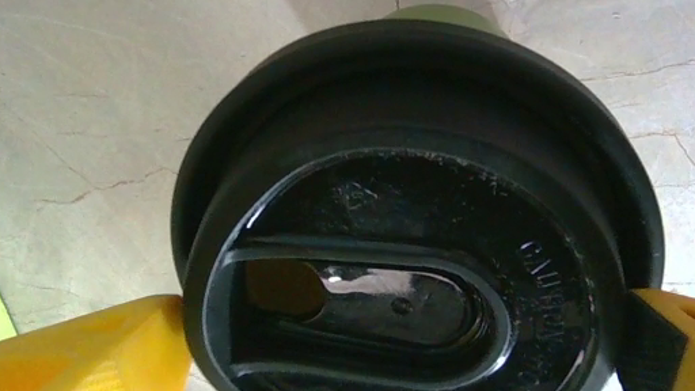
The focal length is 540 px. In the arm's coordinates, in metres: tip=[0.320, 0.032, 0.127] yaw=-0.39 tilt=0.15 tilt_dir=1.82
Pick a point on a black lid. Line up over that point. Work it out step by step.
Black lid: pixel (414, 200)
Going straight down, the gripper lands at: (403, 316)
Error right in the picture ≈ 0.003 m
Error up in the picture ≈ 0.025 m
Picture right, in the arm's axes = (cos(yaw), sin(yaw)) = (cos(-0.39), sin(-0.39)) = (0.925, -0.380)
Picture up, in the arm's axes = (-sin(yaw), cos(yaw)) = (0.380, 0.925)
Move = error right × picture right + error up × picture up = 0.003 × (0.925, -0.380) + 0.025 × (0.380, 0.925) = (0.012, 0.022) m
Goal = tip + move = (0.320, 0.032) + (0.012, 0.022) = (0.332, 0.054) m
Distance to move = √(0.012² + 0.022²) = 0.025 m
Lined up before moving (within 0.02 m)? 0.025 ≥ 0.02, so no
